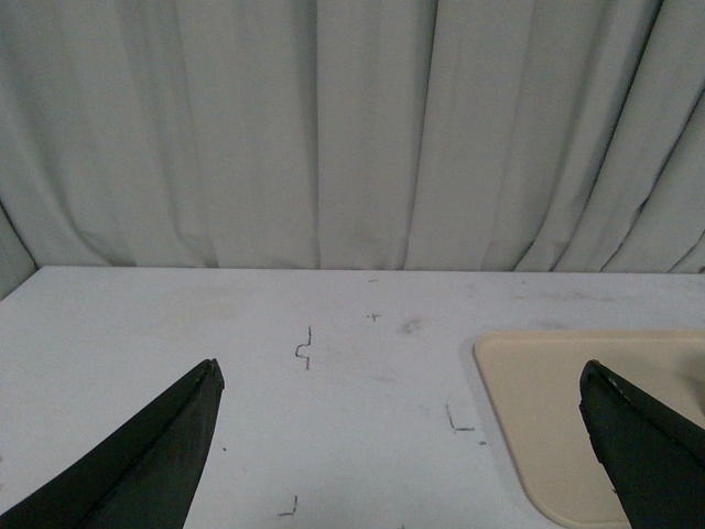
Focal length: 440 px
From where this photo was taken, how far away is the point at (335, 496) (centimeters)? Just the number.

34

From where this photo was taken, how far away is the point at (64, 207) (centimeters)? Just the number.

56

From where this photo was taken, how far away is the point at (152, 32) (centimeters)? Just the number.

45

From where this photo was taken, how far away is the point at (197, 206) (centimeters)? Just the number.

56

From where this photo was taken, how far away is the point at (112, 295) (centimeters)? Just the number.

57

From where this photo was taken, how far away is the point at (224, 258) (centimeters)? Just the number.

61

